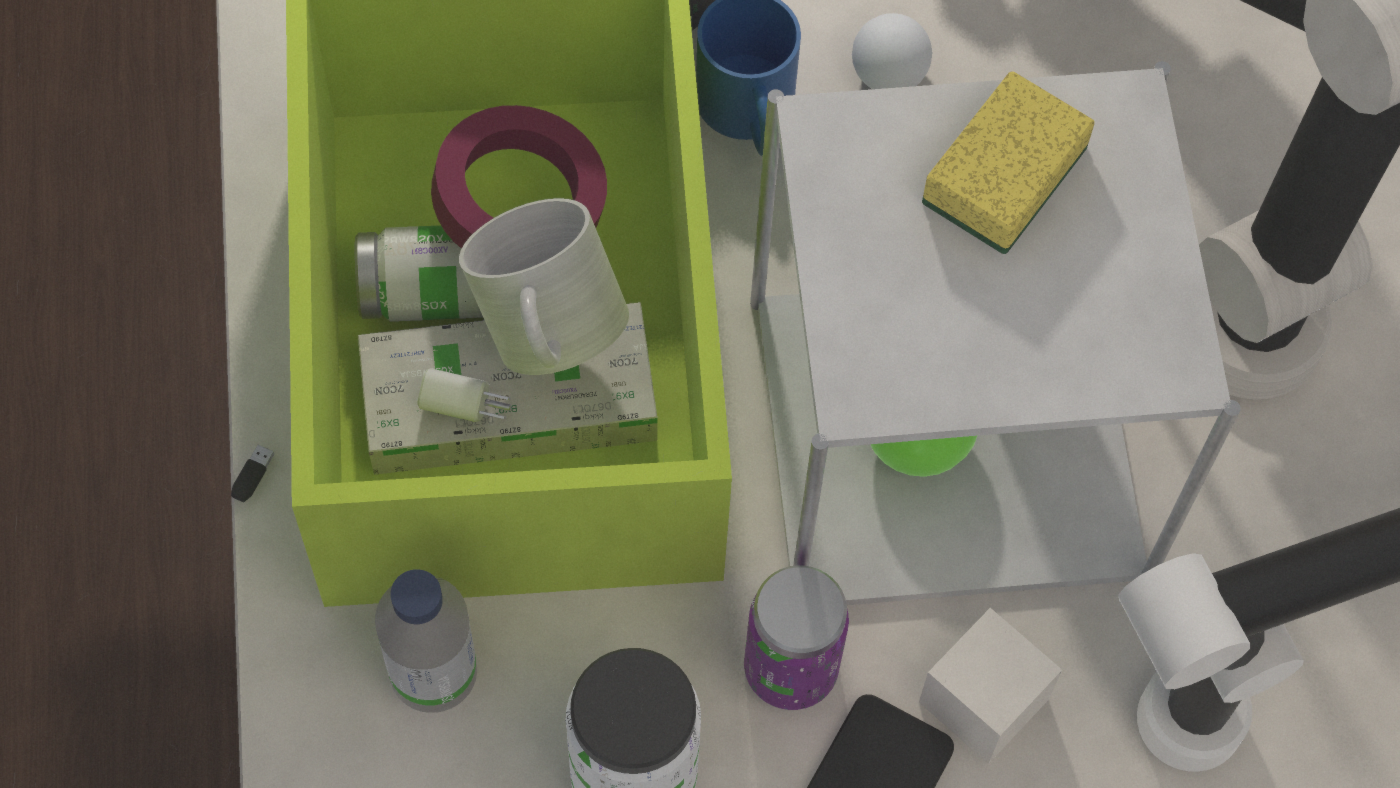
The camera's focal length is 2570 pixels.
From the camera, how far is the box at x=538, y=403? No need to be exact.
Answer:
I'd say 1.7 meters.
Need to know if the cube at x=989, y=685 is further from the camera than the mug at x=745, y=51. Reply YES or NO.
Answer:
NO
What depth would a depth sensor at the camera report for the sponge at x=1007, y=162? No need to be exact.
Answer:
That's 1.5 meters.
